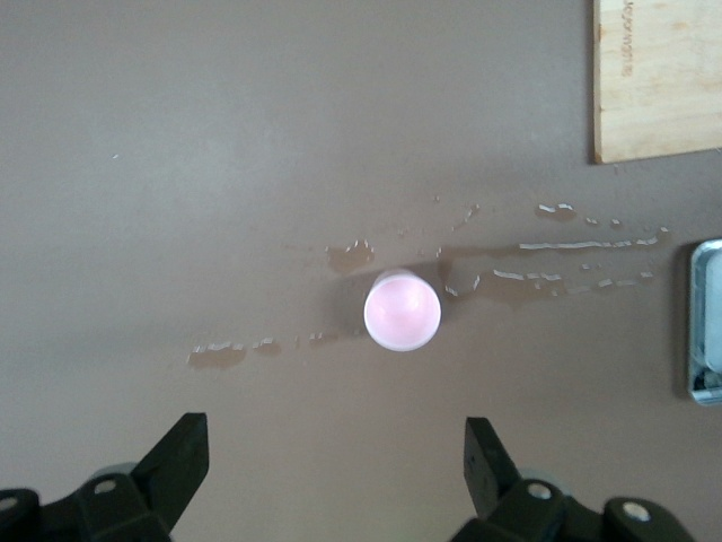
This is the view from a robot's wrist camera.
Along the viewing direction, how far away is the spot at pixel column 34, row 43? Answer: Looks like 45.4 cm.
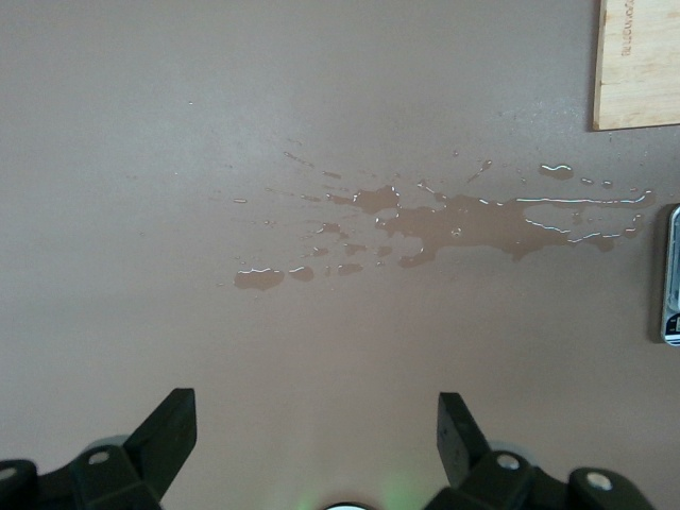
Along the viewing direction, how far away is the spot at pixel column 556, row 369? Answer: Looks like 61.8 cm.
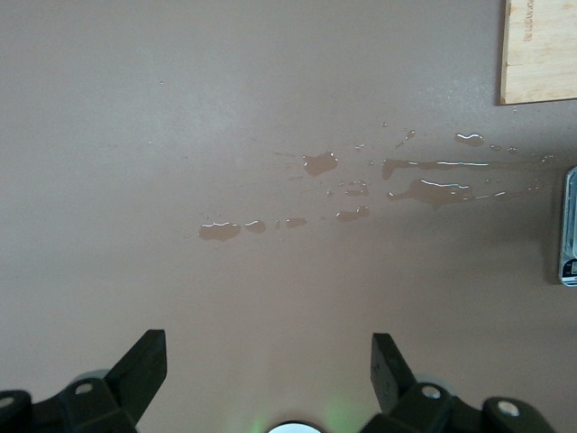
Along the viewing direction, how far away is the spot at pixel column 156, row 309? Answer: Looks like 65.3 cm.
